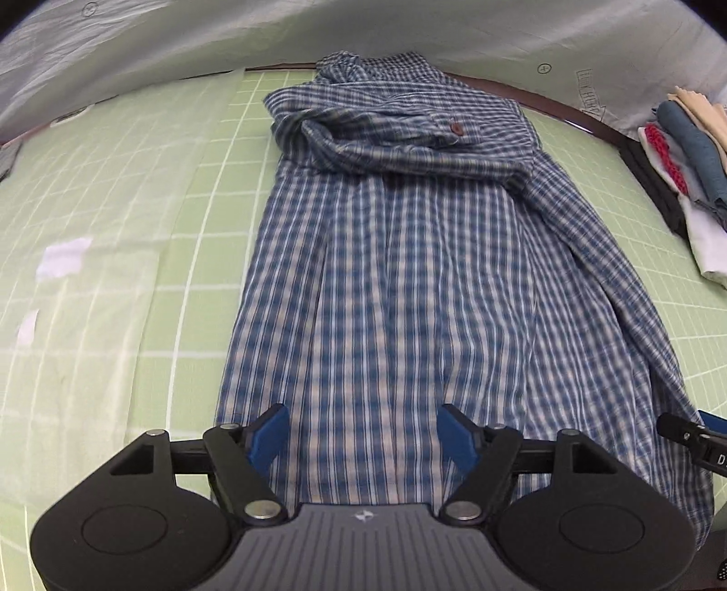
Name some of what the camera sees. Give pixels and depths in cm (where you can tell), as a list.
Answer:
- grey printed sheet (317,32)
- green gridded mat (207,321): 18.5 cm
- blue plaid shirt (390,291): 18.9 cm

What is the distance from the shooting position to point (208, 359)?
0.574ft

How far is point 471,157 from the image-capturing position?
0.232 metres

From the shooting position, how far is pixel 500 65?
39.1 cm

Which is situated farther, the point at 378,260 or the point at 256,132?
the point at 256,132

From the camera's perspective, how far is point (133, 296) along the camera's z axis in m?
0.185

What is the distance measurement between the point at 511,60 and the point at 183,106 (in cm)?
49.8

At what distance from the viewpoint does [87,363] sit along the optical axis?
0.521 ft

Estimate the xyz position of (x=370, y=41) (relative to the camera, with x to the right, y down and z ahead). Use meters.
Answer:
(0.013, -0.432, 0.364)

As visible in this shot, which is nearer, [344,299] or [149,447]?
[149,447]

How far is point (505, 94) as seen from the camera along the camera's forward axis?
446mm

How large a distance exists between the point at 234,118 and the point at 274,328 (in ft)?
0.929

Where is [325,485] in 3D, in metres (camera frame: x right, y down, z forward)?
(-0.016, 0.068, 0.140)

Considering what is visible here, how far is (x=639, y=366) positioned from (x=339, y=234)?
0.816ft

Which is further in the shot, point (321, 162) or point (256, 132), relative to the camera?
point (256, 132)

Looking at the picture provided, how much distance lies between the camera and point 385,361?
6.58 inches

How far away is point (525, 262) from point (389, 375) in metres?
0.139

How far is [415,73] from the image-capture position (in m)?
0.367
